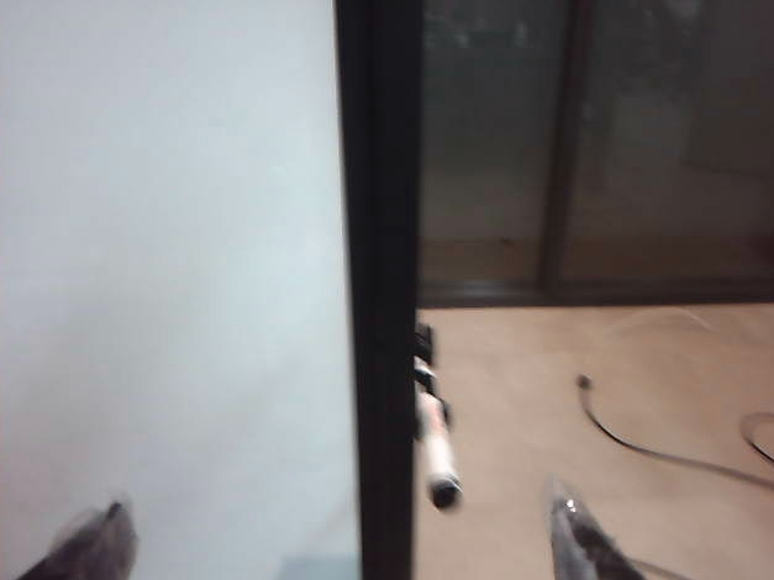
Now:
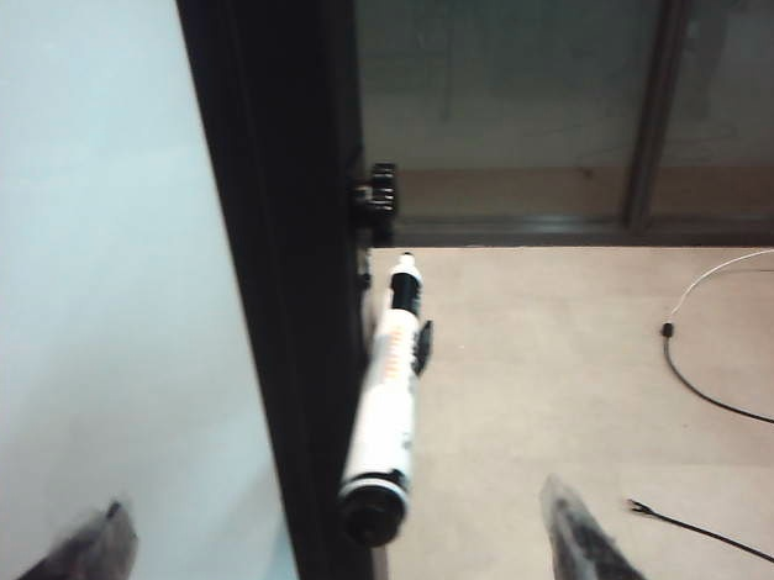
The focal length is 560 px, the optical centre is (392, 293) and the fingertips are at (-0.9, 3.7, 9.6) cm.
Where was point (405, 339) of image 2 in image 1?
[437, 411]
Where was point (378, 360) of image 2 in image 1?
[425, 422]
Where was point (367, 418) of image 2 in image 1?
[430, 451]
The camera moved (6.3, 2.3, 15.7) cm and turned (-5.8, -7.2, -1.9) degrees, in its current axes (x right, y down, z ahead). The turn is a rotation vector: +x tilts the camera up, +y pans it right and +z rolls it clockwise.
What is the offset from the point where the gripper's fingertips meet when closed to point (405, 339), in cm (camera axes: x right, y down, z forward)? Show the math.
In image 1: (437, 411)
Lens distortion: small
Without the rotation = (437, 411) rotated by (5.8, 7.2, 1.9) degrees = (505, 357)
Disparity in x = 505 − 405 = 100 px
Pixels from centre = 505 − 392 = 113 px
Depth = (focal length × move right − pixels from centre × move ahead) / disparity = (560 × 6.3 − 113 × 15.7) / 100 = (3528 − 1774.1) / 100 = 1753.9 / 100 = 17.5 cm
Right of the camera = (x − centre x) × depth / focal length = (405 − 392) × 17.5 / 560 = 0.4 cm
Down from the camera = (y − centre y) × depth / focal length = (339 − 293) × 17.5 / 560 = 1.4 cm
From the fingertips = (right, down, depth) − fingertips = (0.4, 1.4, 17.5) − (-0.9, 3.7, 9.6) = (1.3, -2.3, 7.9) cm
Between the fingers? no
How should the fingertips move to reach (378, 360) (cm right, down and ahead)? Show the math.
In image 1: (425, 422)
Lens distortion: small
Without the rotation = (425, 422) rotated by (5.8, 7.2, 1.9) degrees = (492, 367)
Disparity in x = 492 − 378 = 114 px
Pixels from centre = 492 − 392 = 100 px
Depth = (focal length × move right − pixels from centre × move ahead) / disparity = (560 × 6.3 − 100 × 15.7) / 114 = (3528 − 1570) / 114 = 1958 / 114 = 17.2 cm
Right of the camera = (x − centre x) × depth / focal length = (378 − 392) × 17.2 / 560 = -0.4 cm
Down from the camera = (y − centre y) × depth / focal length = (360 − 293) × 17.2 / 560 = 2.1 cm
From the fingertips = (right, down, depth) − fingertips = (-0.4, 2.1, 17.2) − (-0.9, 3.7, 9.6) = (0.5, -1.6, 7.6) cm
Between the fingers? no
